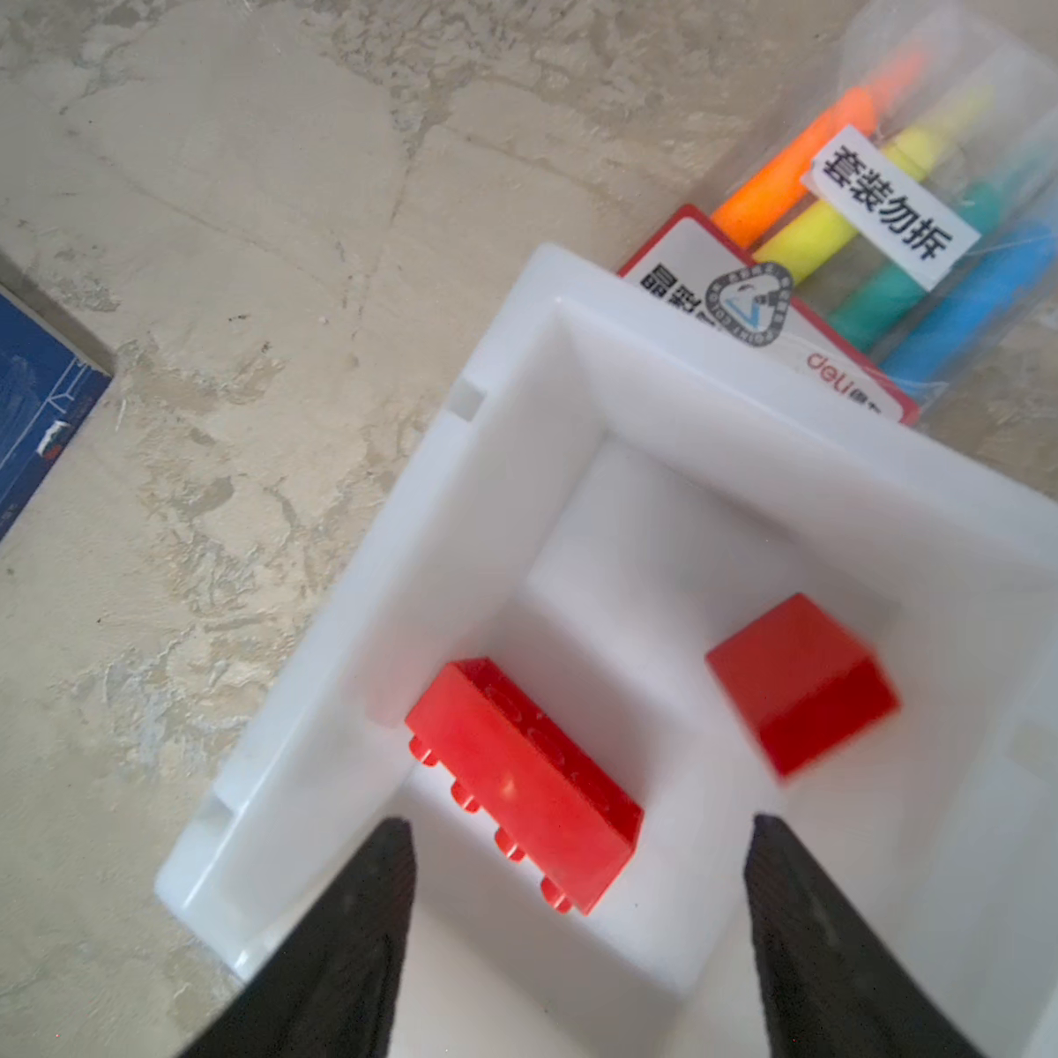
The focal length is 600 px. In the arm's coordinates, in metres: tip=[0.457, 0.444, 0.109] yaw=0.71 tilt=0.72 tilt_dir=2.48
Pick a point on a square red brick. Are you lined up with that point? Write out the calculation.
Square red brick: at (823, 674)
Where the gripper would land if lowered vertically: (619, 786)
Error right in the picture ~ 0.050 m
Error up in the picture ~ 0.027 m
Picture right, in the arm's axes = (cos(yaw), sin(yaw)) = (cos(0.71), sin(0.71)) = (0.758, 0.652)
Picture up, in the arm's axes = (-sin(yaw), cos(yaw)) = (-0.652, 0.758)
Move = error right * picture right + error up * picture up = 0.050 * (0.758, 0.652) + 0.027 * (-0.652, 0.758) = (0.020, 0.053) m
Goal = tip + move = (0.457, 0.444) + (0.020, 0.053) = (0.477, 0.497) m
Length of the move = sqrt(0.020**2 + 0.053**2) = 0.057 m
Lined up (within 0.02 m)? 0.057 >= 0.02, so no
